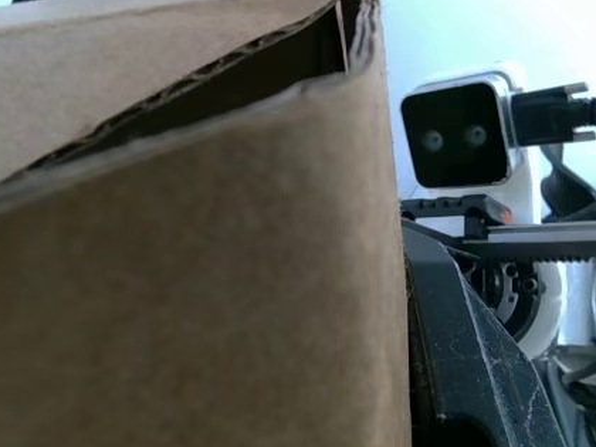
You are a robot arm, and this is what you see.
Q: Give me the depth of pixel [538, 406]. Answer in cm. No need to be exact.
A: 6cm.
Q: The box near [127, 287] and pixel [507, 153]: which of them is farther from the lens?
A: Pixel [507, 153] is deeper.
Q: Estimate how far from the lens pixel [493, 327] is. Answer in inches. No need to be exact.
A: Roughly 3in.
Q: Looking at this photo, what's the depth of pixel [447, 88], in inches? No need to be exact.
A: The depth is 8in.
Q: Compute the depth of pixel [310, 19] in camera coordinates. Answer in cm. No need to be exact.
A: Estimated at 6cm.
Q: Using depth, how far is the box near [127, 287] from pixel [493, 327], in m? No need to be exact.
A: It comes to 0.04m.
